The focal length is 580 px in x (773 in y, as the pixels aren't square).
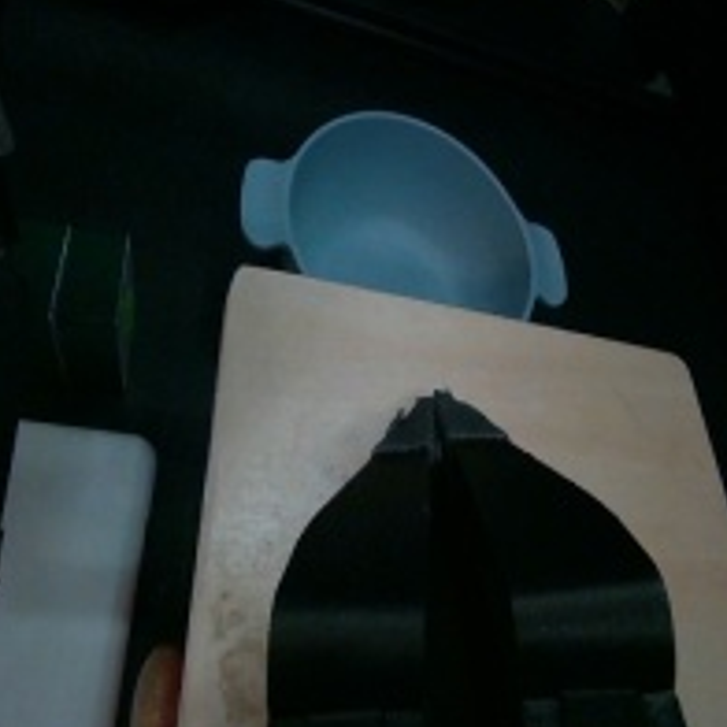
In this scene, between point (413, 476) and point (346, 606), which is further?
point (413, 476)

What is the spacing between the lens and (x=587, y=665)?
70 mm

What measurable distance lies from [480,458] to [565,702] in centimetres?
4.2

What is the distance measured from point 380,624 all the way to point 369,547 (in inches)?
0.50

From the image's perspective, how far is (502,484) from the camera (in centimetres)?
9.7

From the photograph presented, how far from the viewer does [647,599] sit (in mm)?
71

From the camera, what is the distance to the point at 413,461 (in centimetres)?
10.7

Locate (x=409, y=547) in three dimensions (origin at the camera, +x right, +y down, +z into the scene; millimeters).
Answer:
(7, 20, 84)

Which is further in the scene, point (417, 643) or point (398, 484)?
point (398, 484)

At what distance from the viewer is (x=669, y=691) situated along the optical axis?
0.070 metres

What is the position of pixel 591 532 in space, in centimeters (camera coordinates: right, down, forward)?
(3.3, 1.9, 8.3)

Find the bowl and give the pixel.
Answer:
[406,213]

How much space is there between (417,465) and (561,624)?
0.132 ft

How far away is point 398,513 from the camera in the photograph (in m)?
0.092

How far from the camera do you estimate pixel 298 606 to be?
74 millimetres

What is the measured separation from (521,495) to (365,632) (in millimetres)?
35

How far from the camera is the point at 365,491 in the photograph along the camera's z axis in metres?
0.098
